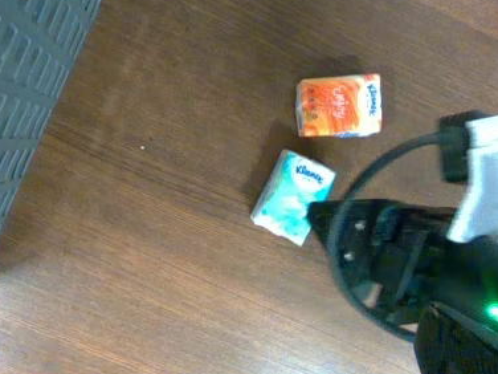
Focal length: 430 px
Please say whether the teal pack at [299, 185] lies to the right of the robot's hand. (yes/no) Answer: Yes.
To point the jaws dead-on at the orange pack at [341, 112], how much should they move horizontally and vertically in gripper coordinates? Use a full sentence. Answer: The in-plane displacement from the gripper axis to the orange pack at [341, 112] amounts to 12.2 centimetres to the right and 4.8 centimetres down.
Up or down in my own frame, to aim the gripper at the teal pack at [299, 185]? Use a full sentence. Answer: To aim directly at the teal pack at [299, 185], the end effector must shift, in its own frame, down.
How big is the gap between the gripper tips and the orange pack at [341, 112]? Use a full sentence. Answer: Right now, the orange pack at [341, 112] is 33.8 centimetres from the gripper tips.
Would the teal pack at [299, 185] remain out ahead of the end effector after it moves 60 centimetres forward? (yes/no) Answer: No.
